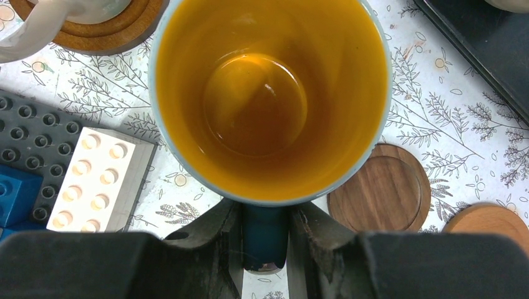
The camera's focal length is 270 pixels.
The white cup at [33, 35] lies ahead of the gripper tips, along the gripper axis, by 1.5 inches.
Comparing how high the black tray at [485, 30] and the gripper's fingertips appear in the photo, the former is higher.
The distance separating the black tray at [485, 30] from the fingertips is 9.7 inches.
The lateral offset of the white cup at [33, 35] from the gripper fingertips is 4.2 inches to the left.
